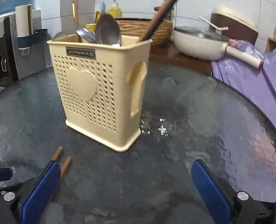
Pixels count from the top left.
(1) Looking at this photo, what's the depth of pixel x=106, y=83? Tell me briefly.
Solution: Its depth is about 7.5 inches.
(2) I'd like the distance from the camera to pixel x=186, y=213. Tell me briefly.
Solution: It's about 6.7 inches away.
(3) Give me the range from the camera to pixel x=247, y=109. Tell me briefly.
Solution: Its depth is about 14.9 inches.
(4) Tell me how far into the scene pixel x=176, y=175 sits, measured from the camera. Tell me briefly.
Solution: The camera is 8.6 inches from pixel x=176, y=175.
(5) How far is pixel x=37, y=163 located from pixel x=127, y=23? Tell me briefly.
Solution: Somewhere around 26.5 inches.
